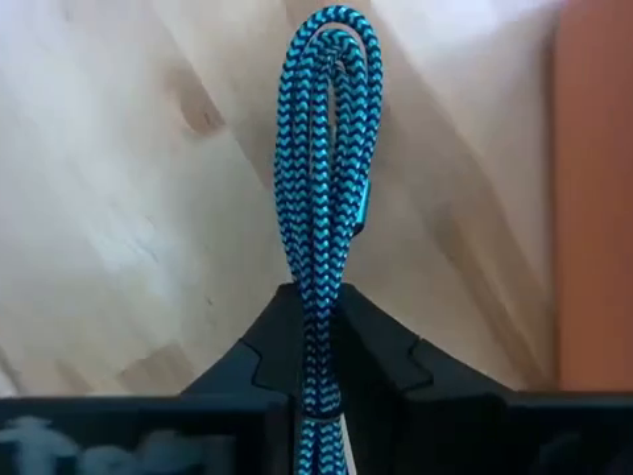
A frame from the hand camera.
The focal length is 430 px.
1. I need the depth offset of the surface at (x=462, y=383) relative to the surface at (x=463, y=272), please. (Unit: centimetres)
-6.8 cm.
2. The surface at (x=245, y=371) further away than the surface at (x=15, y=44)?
No.
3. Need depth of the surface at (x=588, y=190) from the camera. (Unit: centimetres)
11.6 cm.
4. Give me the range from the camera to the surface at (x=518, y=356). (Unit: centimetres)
13.5 cm.
